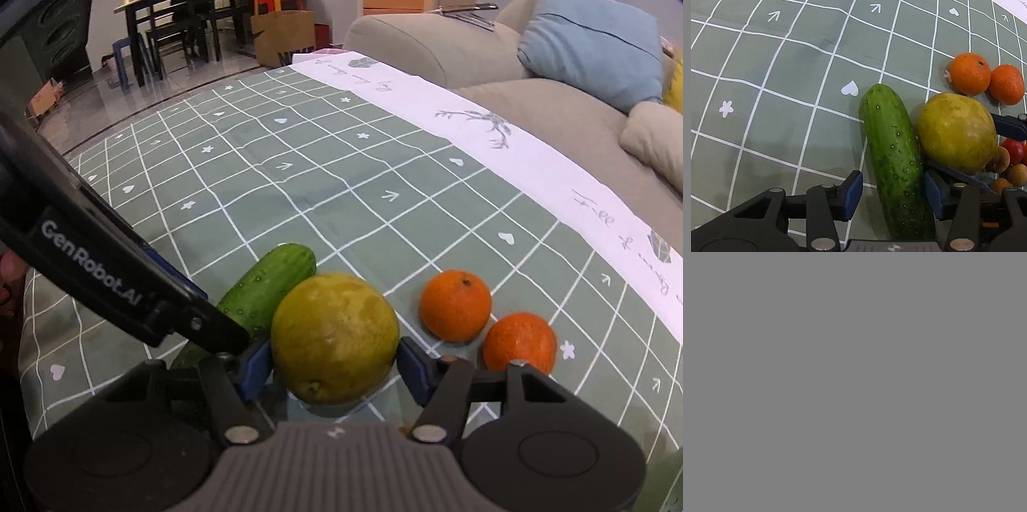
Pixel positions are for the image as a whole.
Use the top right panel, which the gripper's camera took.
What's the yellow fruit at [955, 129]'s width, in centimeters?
6.3
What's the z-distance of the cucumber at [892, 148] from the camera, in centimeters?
14.9
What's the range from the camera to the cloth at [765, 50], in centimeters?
17.6
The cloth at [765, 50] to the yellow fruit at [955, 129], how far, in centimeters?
16.7
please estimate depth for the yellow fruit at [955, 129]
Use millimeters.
158
